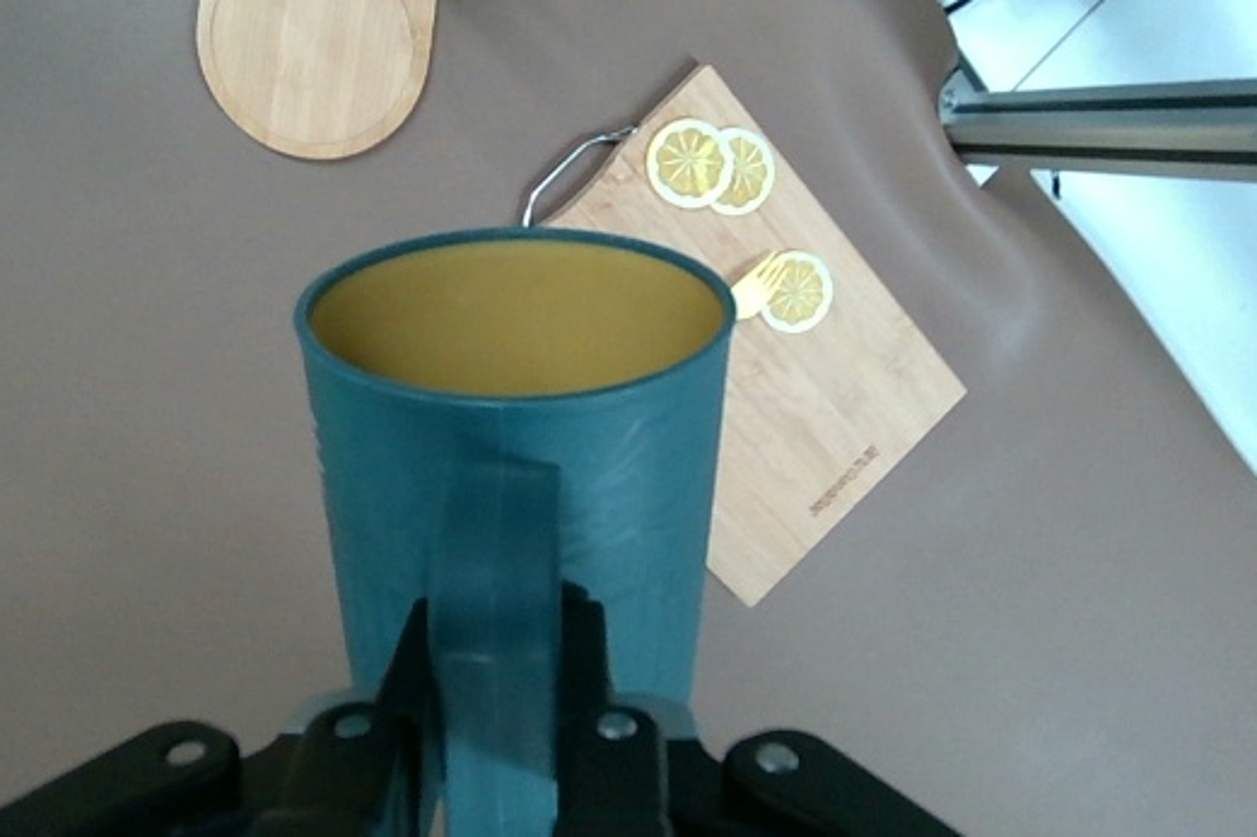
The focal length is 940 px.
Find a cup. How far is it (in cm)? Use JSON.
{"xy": [517, 445], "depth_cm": 14.0}
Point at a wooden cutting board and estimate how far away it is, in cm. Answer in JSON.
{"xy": [828, 404], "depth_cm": 69.5}
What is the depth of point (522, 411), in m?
0.138
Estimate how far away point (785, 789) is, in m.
0.104
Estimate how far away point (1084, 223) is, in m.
0.740
